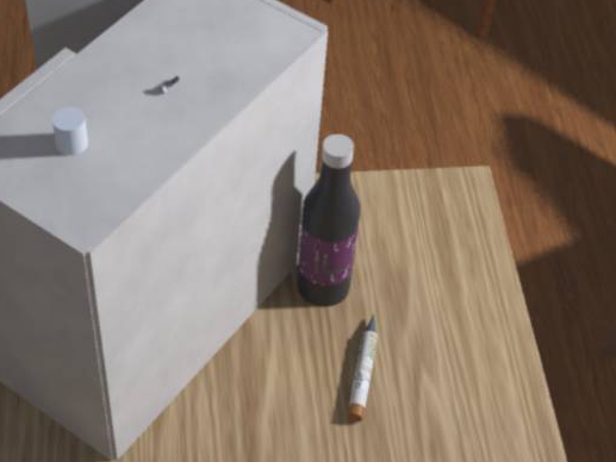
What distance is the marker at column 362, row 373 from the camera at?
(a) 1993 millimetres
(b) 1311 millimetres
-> b
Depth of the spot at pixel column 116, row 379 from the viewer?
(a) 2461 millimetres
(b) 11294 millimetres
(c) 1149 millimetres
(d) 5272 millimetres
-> c
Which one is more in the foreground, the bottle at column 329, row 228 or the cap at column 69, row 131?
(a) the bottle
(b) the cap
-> b
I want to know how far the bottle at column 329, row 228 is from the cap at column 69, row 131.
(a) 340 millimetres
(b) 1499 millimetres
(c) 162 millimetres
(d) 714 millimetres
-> a
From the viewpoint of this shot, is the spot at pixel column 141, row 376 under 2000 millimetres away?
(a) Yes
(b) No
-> a
